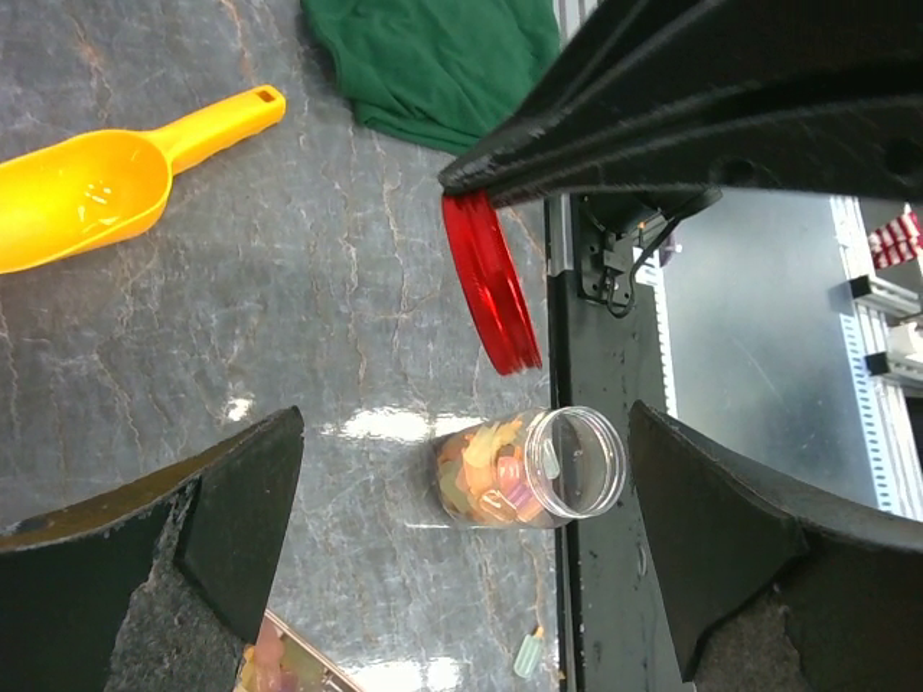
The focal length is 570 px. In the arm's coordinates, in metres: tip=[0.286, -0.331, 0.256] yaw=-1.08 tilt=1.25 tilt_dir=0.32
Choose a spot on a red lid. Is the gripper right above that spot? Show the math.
Red lid: at (482, 258)
Spot straight below the gripper: (292, 490)
Gap right in the picture ≈ -0.001 m
Gap up in the picture ≈ 0.041 m
Picture right, in the arm's axes = (cos(yaw), sin(yaw)) = (cos(-1.08), sin(-1.08)) = (0.471, -0.882)
Picture up, in the arm's axes = (-sin(yaw), cos(yaw)) = (0.882, 0.471)
Move = gap right * picture right + gap up * picture up = -0.001 * (0.471, -0.882) + 0.041 * (0.882, 0.471) = (0.036, 0.020) m
New position = tip + move = (0.286, -0.331) + (0.036, 0.020) = (0.322, -0.311) m
Distance to move = sqrt(0.036^2 + 0.020^2) = 0.041 m
Lined up (within 0.02 m)? 0.041 >= 0.02, so no
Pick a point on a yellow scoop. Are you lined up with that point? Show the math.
Yellow scoop: at (84, 193)
Spot straight below the gripper: (292, 490)
Gap right in the picture ≈ -0.137 m
Gap up in the picture ≈ 0.155 m
Picture right, in the arm's axes = (cos(yaw), sin(yaw)) = (cos(-1.08), sin(-1.08)) = (0.471, -0.882)
Picture up, in the arm's axes = (-sin(yaw), cos(yaw)) = (0.882, 0.471)
Move = gap right * picture right + gap up * picture up = -0.137 * (0.471, -0.882) + 0.155 * (0.882, 0.471) = (0.072, 0.194) m
New position = tip + move = (0.286, -0.331) + (0.072, 0.194) = (0.358, -0.137) m
Distance to move = sqrt(0.072^2 + 0.194^2) = 0.207 m
Lined up (within 0.02 m)? 0.207 >= 0.02, so no
